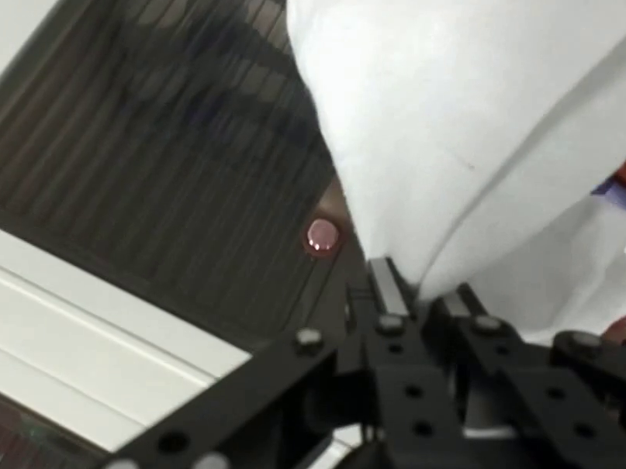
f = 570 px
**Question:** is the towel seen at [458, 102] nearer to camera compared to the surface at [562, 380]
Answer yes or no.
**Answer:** No.

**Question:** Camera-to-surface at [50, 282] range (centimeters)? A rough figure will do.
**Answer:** Approximately 26 cm.

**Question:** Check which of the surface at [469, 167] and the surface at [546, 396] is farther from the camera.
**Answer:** The surface at [469, 167].

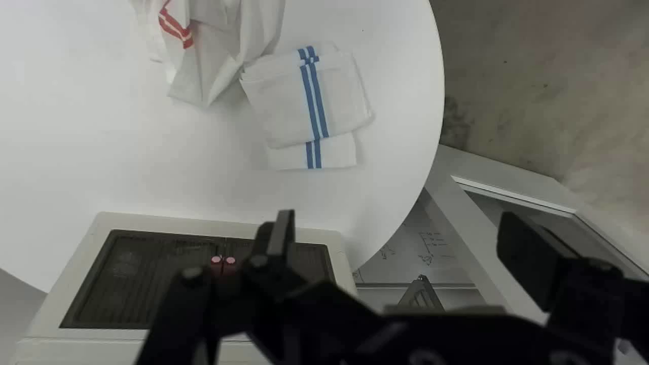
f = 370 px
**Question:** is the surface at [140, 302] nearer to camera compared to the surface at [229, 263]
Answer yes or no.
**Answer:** Yes.

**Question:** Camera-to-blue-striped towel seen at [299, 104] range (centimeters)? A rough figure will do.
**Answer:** Approximately 56 cm.

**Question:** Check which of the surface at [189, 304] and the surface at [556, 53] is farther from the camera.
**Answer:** The surface at [556, 53].

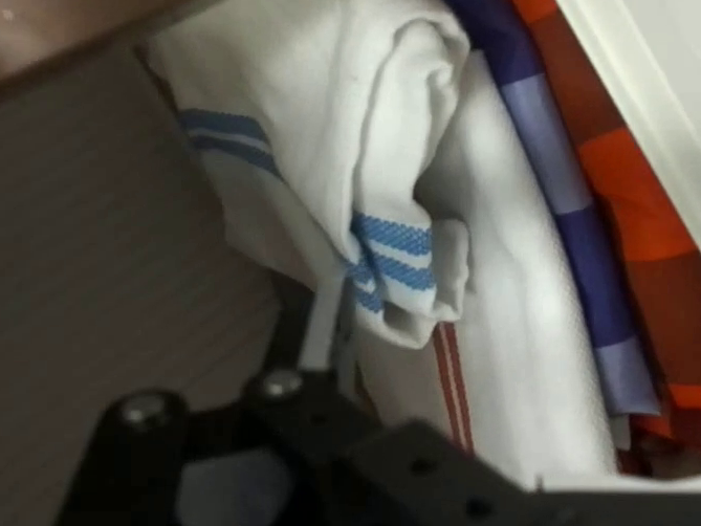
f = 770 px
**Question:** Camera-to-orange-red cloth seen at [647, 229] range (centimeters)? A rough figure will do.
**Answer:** Approximately 21 cm.

